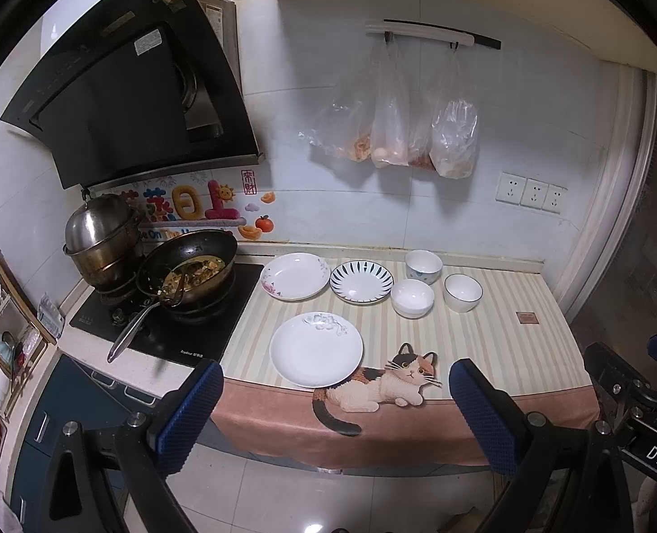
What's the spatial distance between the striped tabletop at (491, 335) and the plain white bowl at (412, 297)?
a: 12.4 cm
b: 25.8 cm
b
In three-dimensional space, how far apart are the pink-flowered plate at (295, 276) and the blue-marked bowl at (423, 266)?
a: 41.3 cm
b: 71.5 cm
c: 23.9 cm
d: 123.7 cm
a
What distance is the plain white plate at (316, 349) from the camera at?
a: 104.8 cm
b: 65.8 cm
b
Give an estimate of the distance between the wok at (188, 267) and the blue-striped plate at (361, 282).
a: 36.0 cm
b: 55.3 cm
b
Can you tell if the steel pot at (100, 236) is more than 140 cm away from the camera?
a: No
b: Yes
a
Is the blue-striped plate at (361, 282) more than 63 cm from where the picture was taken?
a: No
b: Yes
b
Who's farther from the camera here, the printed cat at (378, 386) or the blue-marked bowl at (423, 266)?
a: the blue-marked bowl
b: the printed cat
a
